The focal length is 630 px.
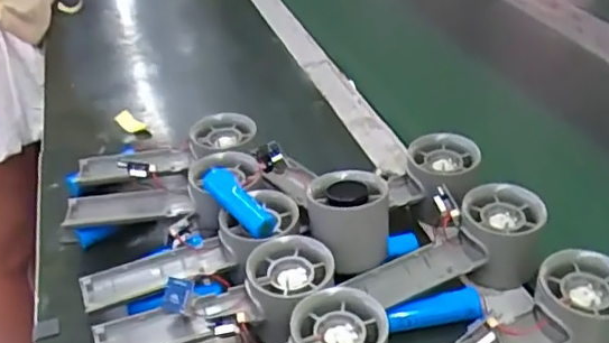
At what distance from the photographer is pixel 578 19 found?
2.618 ft

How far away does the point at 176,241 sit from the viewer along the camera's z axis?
47.0cm

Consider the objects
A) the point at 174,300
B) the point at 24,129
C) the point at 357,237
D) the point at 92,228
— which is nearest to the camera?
the point at 174,300

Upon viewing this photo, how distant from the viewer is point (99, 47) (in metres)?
0.804

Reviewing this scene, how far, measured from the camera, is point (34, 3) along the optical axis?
795 millimetres

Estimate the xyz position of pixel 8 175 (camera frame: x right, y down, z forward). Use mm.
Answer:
(-411, 5, 876)

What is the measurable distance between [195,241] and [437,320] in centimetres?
18.5

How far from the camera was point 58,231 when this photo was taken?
20.63 inches

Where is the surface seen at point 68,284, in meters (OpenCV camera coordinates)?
(-0.176, 0.084, 0.471)

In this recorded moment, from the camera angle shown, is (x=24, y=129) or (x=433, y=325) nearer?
(x=433, y=325)

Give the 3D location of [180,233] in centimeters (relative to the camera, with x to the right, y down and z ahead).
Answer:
(-9.4, 4.7, 47.5)

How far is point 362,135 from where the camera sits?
64.1 cm

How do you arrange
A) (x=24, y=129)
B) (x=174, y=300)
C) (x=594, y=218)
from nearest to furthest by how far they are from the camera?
(x=174, y=300), (x=24, y=129), (x=594, y=218)

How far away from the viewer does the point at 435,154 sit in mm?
525

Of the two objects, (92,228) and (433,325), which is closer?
(433,325)

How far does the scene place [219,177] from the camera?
0.462 metres

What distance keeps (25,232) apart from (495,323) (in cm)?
75.0

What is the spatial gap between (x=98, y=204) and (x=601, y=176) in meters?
1.098

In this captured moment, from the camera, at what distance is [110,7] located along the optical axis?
974 mm

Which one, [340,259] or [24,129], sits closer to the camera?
[340,259]

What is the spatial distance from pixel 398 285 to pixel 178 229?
167 mm

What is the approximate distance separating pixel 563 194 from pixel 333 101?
31.98 inches

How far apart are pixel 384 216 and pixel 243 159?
127mm
